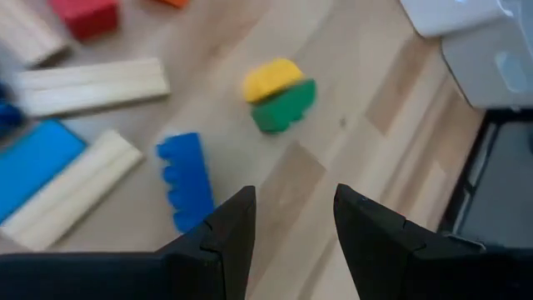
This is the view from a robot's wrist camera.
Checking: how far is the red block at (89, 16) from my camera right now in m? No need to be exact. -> 0.15
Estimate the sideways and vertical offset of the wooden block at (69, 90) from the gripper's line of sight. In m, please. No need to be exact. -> left 0.12, then up 0.04
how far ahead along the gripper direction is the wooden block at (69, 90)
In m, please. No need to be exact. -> 0.06
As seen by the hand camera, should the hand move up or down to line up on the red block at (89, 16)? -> up
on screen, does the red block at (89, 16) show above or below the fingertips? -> above
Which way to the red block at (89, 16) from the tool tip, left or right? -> left
